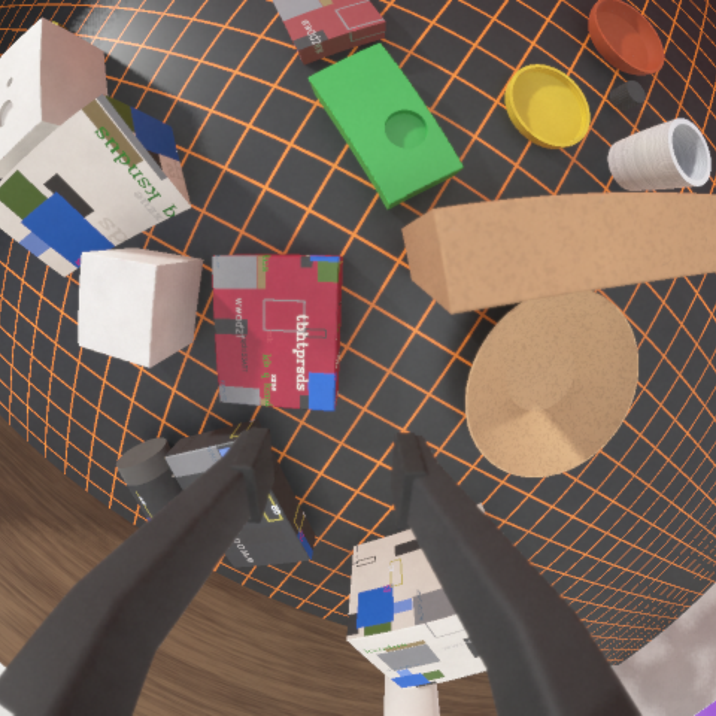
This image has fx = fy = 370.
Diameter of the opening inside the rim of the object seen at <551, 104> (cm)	5.3 cm
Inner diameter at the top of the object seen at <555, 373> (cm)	12.0 cm
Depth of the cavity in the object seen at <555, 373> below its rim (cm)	2.9 cm
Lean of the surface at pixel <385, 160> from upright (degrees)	90°
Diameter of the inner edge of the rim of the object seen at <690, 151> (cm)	3.3 cm
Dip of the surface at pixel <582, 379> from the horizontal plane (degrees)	37°
